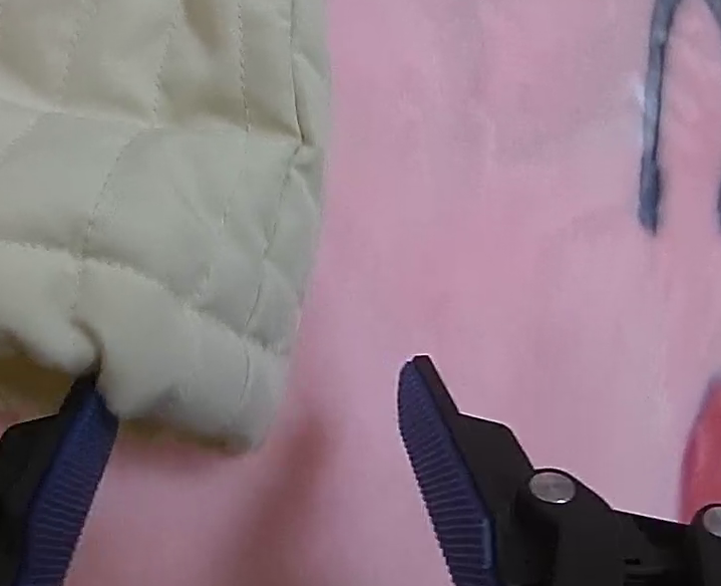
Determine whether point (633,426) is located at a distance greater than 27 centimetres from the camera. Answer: No.
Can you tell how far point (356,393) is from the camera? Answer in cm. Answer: 18.2
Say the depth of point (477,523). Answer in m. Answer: 0.082
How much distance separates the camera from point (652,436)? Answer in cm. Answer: 21.6
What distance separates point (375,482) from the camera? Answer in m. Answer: 0.182
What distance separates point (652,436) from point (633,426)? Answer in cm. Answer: 1.2
